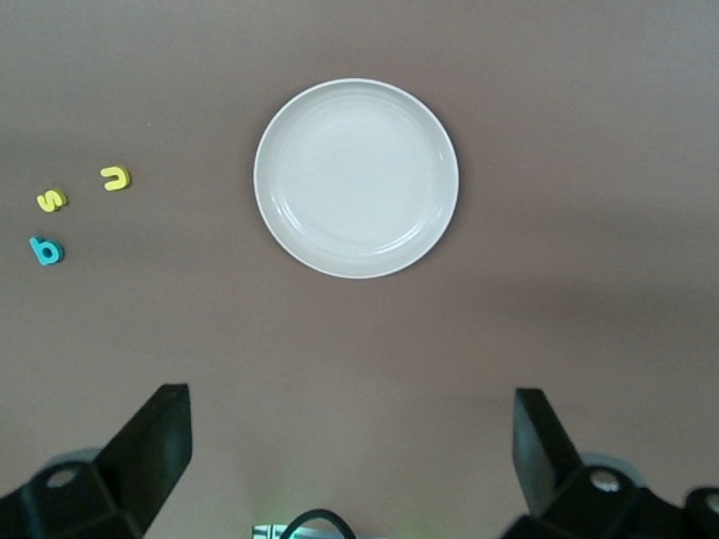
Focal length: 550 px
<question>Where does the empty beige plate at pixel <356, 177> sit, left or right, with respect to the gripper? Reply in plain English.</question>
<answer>To line up with the empty beige plate at pixel <356, 177>, the gripper must shift left.</answer>
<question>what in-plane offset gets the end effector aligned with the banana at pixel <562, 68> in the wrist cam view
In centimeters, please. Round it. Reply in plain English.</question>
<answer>There isn't a banana in this view.</answer>
